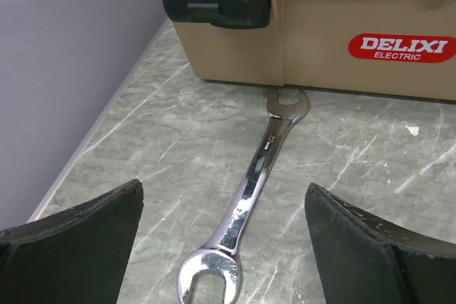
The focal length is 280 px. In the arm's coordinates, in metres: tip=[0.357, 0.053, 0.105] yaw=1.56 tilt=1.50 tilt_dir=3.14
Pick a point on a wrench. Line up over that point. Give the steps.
Wrench: at (214, 259)
Where the gripper would land: (242, 239)
Gap right in the picture: about -0.022 m
Gap up in the picture: about -0.016 m
Picture right, in the arm's axes = (cos(yaw), sin(yaw)) = (cos(1.56), sin(1.56)) = (0.011, 1.000)
Picture up, in the arm's axes = (-sin(yaw), cos(yaw)) = (-1.000, 0.011)
Move = gap right * picture right + gap up * picture up = -0.022 * (0.011, 1.000) + (-0.016) * (-1.000, 0.011) = (0.016, -0.022) m
Goal = tip + move = (0.357, 0.053) + (0.016, -0.022) = (0.373, 0.031) m
Length of the move = sqrt(0.016^2 + (-0.022)^2) = 0.027 m
Lined up before moving (within 0.02 m)? 0.027 >= 0.02, so no
